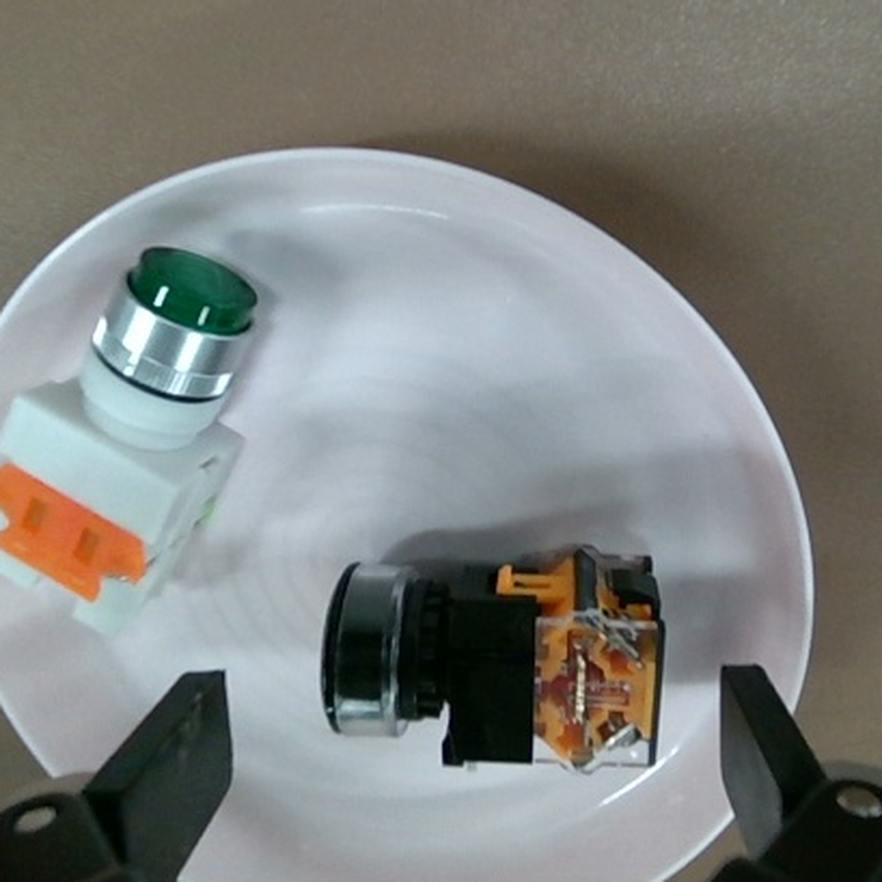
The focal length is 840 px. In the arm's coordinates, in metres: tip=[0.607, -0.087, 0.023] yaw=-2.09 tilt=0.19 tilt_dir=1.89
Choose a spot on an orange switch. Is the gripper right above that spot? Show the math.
Orange switch: at (492, 667)
Going straight down, the gripper lands at: (475, 678)
Offset right in the image ≈ 0.003 m
Offset up in the image ≈ 0.002 m
Image right, in the arm's axes = (cos(yaw), sin(yaw)) = (cos(-2.09), sin(-2.09)) = (-0.496, -0.868)
Image up, in the arm's axes = (-sin(yaw), cos(yaw)) = (0.868, -0.496)
Move = offset right × image right + offset up × image up = 0.003 × (-0.496, -0.868) + 0.002 × (0.868, -0.496) = (0.000, -0.004) m
Goal = tip + move = (0.607, -0.087) + (0.000, -0.004) = (0.607, -0.091) m
Length of the move = √(0.000² + (-0.004)²) = 0.004 m
Lined up (within 0.02 m)? 0.004 < 0.02, so yes
